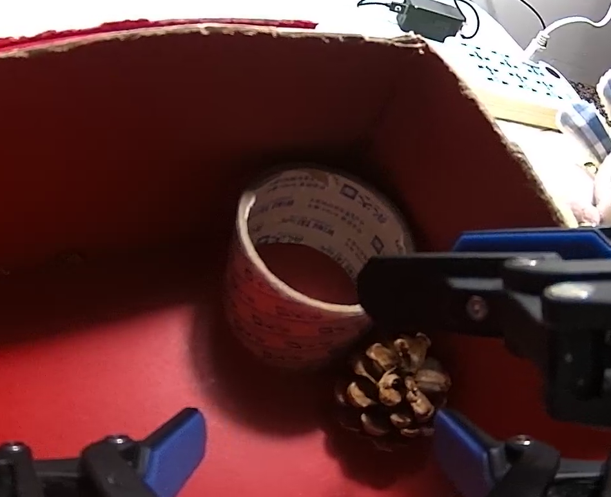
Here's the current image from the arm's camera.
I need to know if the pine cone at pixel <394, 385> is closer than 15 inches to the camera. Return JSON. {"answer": true}
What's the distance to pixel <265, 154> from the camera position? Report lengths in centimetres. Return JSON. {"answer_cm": 22.4}
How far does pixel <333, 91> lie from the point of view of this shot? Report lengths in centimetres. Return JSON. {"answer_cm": 20.6}
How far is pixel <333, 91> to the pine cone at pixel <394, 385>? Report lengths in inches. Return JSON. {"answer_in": 5.1}
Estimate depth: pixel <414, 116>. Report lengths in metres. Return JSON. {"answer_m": 0.211}
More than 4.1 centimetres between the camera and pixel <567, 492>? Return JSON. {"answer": true}
